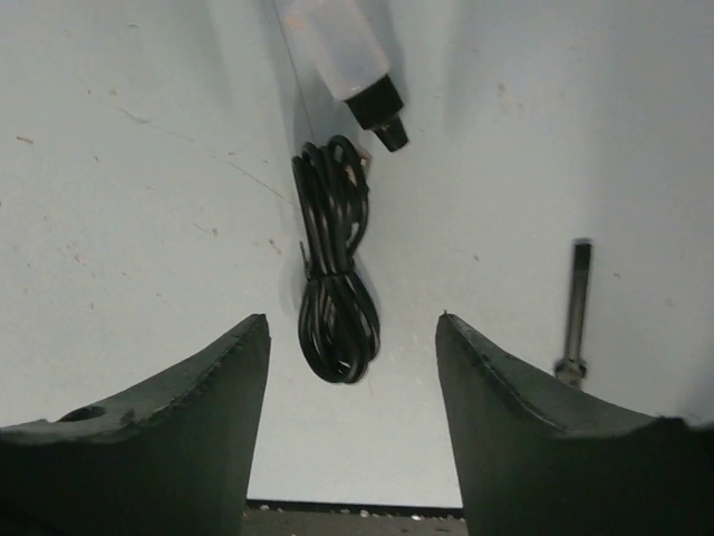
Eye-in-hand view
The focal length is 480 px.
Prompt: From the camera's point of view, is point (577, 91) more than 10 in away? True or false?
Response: False.

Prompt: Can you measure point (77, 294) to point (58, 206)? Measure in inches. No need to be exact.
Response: 2 in.

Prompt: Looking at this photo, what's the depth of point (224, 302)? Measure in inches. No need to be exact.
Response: 9 in.

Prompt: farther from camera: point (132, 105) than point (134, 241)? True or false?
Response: False.

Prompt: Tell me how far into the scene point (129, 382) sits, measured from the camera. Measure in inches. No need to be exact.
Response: 10 in.

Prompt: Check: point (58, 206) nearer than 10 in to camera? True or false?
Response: True.

